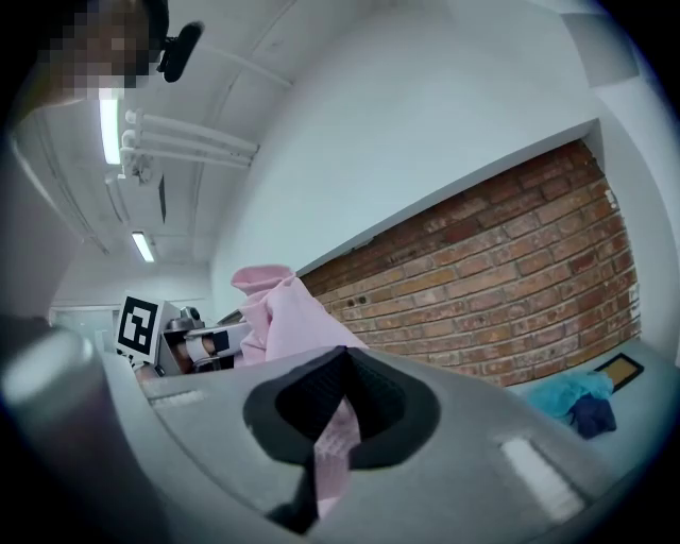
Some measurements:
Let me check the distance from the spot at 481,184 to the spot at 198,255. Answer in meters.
5.101 metres
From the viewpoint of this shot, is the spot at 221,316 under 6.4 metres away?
yes
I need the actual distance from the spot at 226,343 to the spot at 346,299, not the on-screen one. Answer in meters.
0.637 metres
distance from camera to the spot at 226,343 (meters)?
0.151 metres
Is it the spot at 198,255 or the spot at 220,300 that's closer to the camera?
the spot at 220,300
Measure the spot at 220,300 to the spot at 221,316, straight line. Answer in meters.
0.339 metres
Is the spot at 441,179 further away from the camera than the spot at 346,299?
no
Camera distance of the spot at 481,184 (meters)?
0.386 metres
